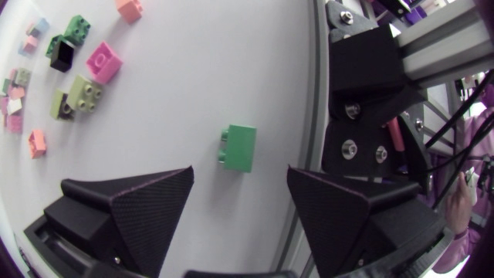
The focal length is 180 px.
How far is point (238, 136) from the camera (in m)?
0.12
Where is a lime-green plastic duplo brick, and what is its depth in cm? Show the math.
Position in the image: (235, 155)
Edge pixels: (234, 169), (240, 126)
Size in the image = sqrt((240 - 234)**2 + (169 - 126)**2) = 43 px
Actual size ~ 2.9 cm
Distance from the camera = focal length * actual size / size in the image = 180 * 2.9 / 43 = 12.1 cm
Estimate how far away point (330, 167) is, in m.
0.11
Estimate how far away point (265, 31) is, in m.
0.16
